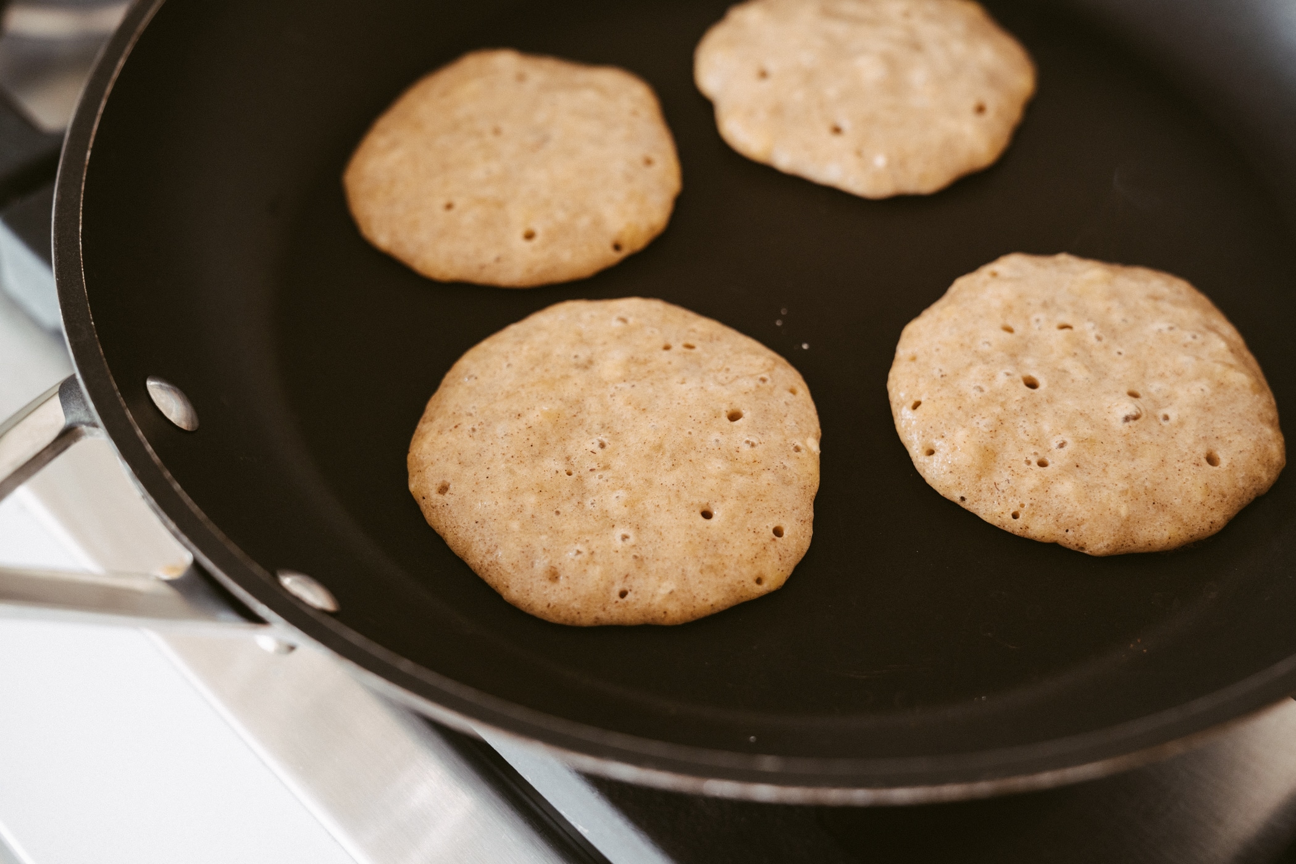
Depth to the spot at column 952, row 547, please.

31.2 cm

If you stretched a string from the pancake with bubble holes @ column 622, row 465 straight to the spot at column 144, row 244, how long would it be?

12.7 cm

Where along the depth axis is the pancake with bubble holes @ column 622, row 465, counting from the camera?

31.3 cm

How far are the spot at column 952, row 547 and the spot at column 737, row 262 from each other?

9.4 cm

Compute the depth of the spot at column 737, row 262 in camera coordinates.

35.4 cm

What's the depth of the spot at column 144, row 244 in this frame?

32.6 cm

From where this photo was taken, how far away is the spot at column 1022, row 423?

31.9 cm

